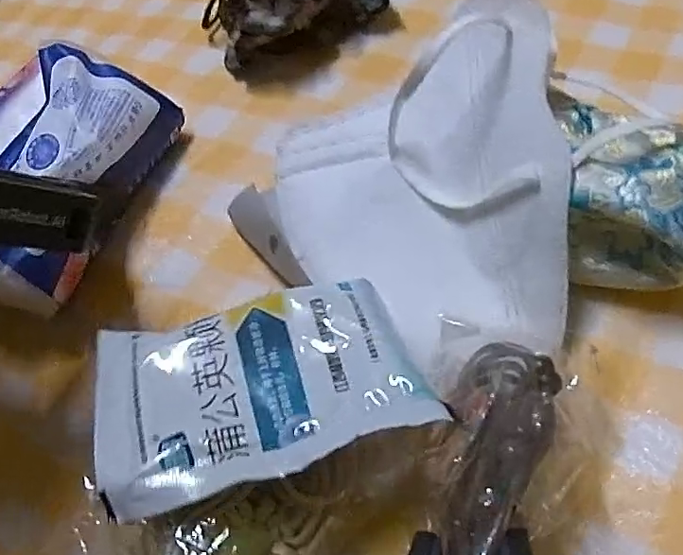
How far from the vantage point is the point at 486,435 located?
0.470ft

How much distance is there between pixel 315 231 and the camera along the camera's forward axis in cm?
25.6

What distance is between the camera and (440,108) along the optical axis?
0.819 ft

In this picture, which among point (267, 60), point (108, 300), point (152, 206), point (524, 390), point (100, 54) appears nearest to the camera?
point (524, 390)

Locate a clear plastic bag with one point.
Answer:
(498,433)

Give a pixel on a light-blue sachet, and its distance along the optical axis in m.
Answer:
(262, 397), 0.190 m

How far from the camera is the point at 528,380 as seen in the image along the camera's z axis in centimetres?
15.4

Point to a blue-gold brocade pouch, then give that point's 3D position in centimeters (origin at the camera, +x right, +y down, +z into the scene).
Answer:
(659, 208), at (9.3, -2.3, 19.5)

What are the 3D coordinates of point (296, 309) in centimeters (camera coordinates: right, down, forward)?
(-1.3, 0.9, 20.9)

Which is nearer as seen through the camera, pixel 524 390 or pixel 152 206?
pixel 524 390

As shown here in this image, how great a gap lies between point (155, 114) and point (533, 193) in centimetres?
17.7

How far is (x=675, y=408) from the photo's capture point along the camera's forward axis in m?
0.20

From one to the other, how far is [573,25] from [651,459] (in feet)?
0.73

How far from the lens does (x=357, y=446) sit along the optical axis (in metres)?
0.18

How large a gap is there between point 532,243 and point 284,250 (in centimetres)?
9.6

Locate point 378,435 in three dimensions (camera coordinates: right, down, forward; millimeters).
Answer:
(9, 41, 182)

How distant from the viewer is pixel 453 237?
0.24 meters

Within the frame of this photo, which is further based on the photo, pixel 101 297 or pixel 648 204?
pixel 101 297

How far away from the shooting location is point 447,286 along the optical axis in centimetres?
23.2

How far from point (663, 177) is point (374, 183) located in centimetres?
10.1

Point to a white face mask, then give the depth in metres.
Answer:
[449,198], 0.240 metres
